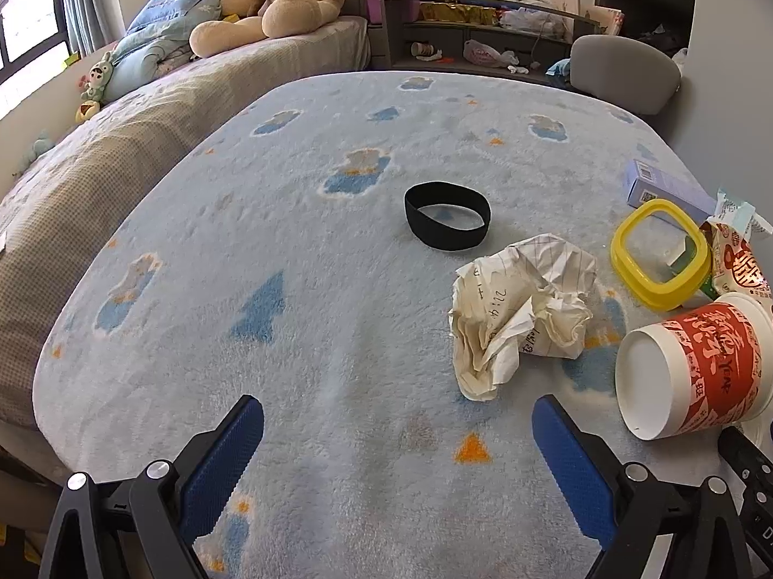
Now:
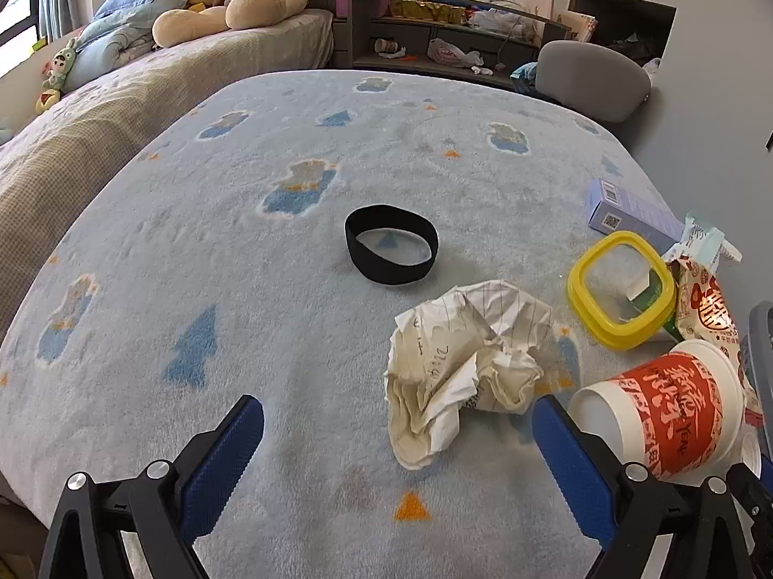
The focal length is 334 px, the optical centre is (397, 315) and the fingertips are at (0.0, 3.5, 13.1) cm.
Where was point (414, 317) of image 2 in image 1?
[473, 267]
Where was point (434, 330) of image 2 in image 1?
[492, 275]
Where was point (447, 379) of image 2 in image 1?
[505, 322]
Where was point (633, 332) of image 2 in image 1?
[673, 289]
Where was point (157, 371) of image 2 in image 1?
[223, 330]
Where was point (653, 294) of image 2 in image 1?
[689, 257]
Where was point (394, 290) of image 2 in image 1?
[451, 255]
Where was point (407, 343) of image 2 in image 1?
[468, 288]
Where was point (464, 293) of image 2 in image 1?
[517, 247]
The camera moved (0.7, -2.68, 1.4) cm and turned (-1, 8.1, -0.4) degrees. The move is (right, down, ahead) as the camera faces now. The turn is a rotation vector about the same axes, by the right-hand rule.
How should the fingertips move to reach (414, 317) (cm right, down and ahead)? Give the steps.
Same point in image 1: (473, 267)
Lens distortion: small
With the camera's turn undone = (473, 267) rotated by (1, -8.1, 0.4) degrees = (425, 262)
Parallax in y = 262 − 317 = -55 px
Pixels from centre = 262 − 315 = -53 px
Depth = (focal length × move down − pixels from centre × move ahead) / parallax = (334 × (-2.68) − (-53) × 1.4) / (-55) = (-895.12 − (-74.2)) / (-55) = -820.92 / (-55) = 14.9 cm
Right of the camera = (x − centre x) × depth / focal length = (414 − 397) × 14.9 / 334 = 0.8 cm
Down from the camera = (y − centre y) × depth / focal length = (317 − 315) × 14.9 / 334 = 0.1 cm
Offset = (right, down, depth) − fingertips = (0.8, 0.1, 14.9) − (0.0, 3.5, 13.1) = (0.8, -3.4, 1.8) cm
Would closing now pinch that exact spot? no
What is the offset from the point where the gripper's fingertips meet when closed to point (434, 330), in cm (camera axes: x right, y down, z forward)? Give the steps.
Same point in image 1: (492, 275)
Lens distortion: small
With the camera's turn undone = (492, 275) rotated by (1, -8.1, 0.4) degrees = (443, 271)
Parallax in y = 271 − 330 = -59 px
Pixels from centre = 271 − 315 = -44 px
Depth = (focal length × move down − pixels from centre × move ahead) / parallax = (334 × (-2.68) − (-44) × 1.4) / (-59) = (-895.12 − (-61.6)) / (-59) = -833.52 / (-59) = 14.1 cm
Right of the camera = (x − centre x) × depth / focal length = (434 − 397) × 14.1 / 334 = 1.6 cm
Down from the camera = (y − centre y) × depth / focal length = (330 − 315) × 14.1 / 334 = 0.6 cm
Offset = (right, down, depth) − fingertips = (1.6, 0.6, 14.1) − (0.0, 3.5, 13.1) = (1.6, -2.9, 1.0) cm
Would closing now pinch that exact spot? no
